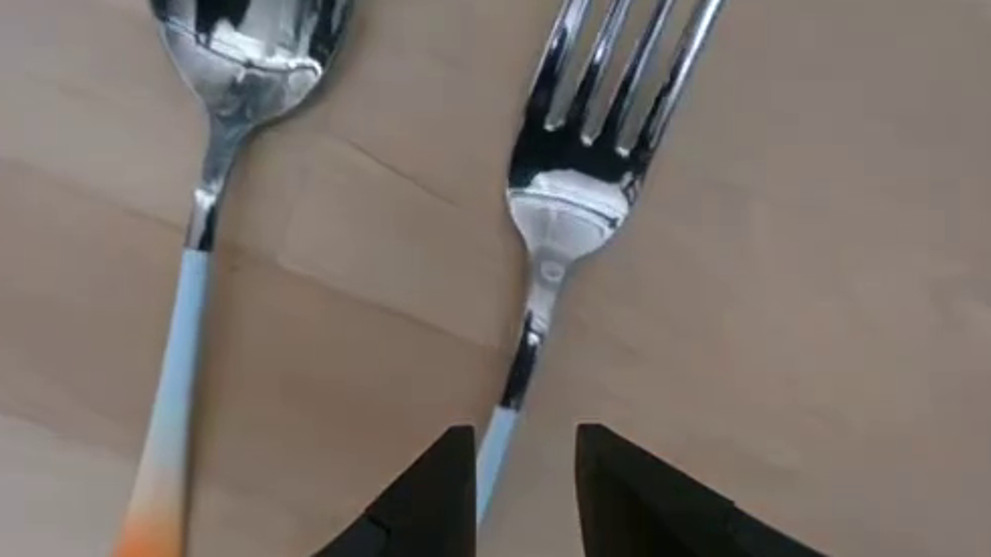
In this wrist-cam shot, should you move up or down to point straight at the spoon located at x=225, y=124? Up.
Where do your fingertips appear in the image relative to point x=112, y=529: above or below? Above.
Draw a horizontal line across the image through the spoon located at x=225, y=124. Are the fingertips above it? No.
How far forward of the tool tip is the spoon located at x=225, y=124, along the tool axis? 3.5cm.
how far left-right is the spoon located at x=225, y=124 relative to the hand 5.8cm left.
